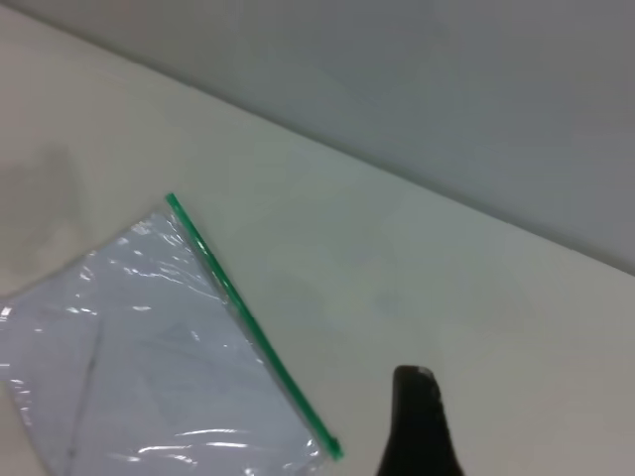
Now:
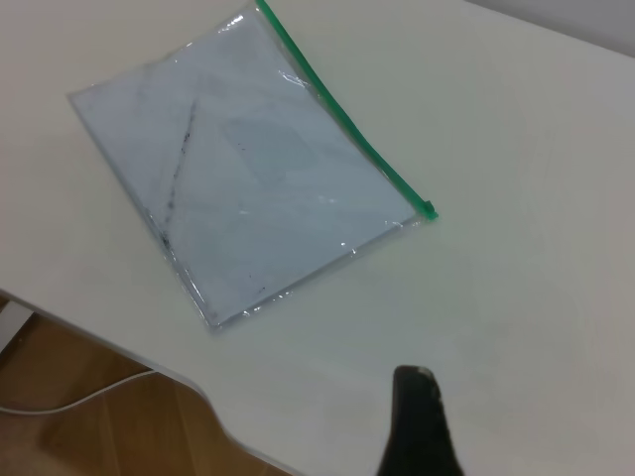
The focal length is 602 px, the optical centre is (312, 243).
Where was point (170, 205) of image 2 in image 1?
[70, 454]
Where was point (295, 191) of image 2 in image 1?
[200, 430]
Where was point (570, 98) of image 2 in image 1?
[480, 300]
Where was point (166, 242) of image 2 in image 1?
out of view
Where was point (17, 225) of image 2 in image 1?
out of view
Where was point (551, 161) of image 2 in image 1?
[457, 380]
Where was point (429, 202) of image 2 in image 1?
[336, 439]
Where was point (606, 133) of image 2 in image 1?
[513, 343]
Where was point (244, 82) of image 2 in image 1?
[155, 291]
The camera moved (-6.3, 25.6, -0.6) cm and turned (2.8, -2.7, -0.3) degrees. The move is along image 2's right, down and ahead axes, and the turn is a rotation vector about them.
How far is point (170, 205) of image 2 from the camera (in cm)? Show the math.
In image 1: (70, 454)
Lens distortion: small
Corrected for the turn = (70, 454) rotated by (-2.8, 2.7, 0.3) degrees = (97, 482)
Parallax in y = 482 − 205 = 277 px
Pixels from centre = 482 − 243 = 239 px
Depth = (focal length × move down − pixels from centre × move ahead) / parallax = (602 × 25.6 − 239 × (-0.6)) / 277 = (15411.2 − (-143.4)) / 277 = 15554.6 / 277 = 56.2 cm
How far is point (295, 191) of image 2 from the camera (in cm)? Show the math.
In image 1: (200, 430)
Lens distortion: small
Corrected for the turn = (200, 430) rotated by (-2.8, 2.7, 0.3) degrees = (226, 461)
Parallax in y = 461 − 191 = 270 px
Pixels from centre = 461 − 243 = 218 px
Depth = (focal length × move down − pixels from centre × move ahead) / parallax = (602 × 25.6 − 218 × (-0.6)) / 270 = (15411.2 − (-130.8)) / 270 = 15542 / 270 = 57.6 cm
